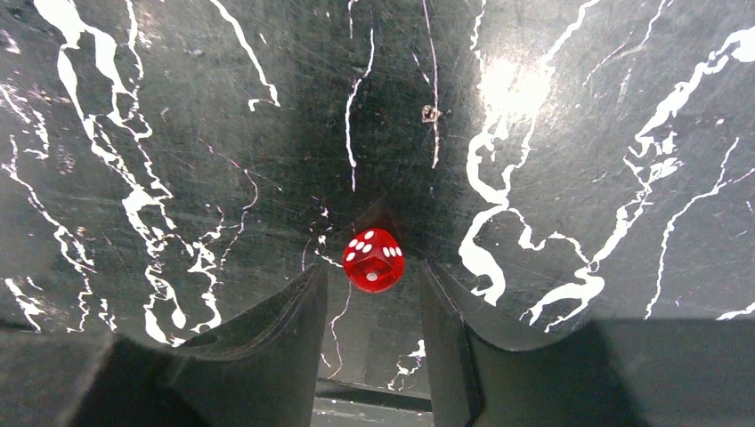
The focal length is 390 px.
the red die at 373,257 width estimate (millimeters): 22
estimated depth of the red die at 373,257 (millimeters): 141
